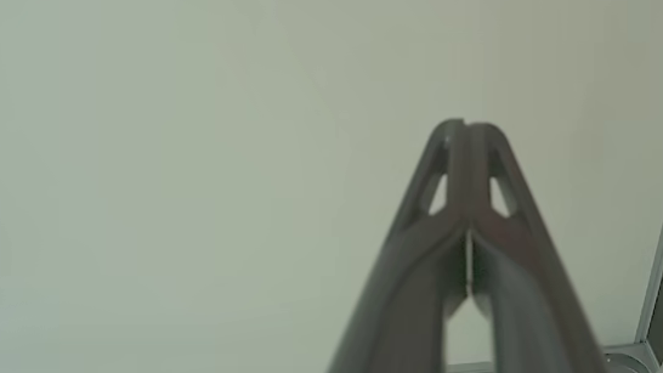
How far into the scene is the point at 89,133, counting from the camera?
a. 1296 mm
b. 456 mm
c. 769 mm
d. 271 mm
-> c. 769 mm
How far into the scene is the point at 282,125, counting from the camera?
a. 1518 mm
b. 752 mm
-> b. 752 mm
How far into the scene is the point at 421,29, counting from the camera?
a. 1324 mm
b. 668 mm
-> b. 668 mm
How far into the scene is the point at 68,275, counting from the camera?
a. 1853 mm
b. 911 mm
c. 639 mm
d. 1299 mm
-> b. 911 mm
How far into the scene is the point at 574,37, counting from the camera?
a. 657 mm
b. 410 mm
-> a. 657 mm
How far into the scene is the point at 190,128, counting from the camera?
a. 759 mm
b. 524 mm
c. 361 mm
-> a. 759 mm
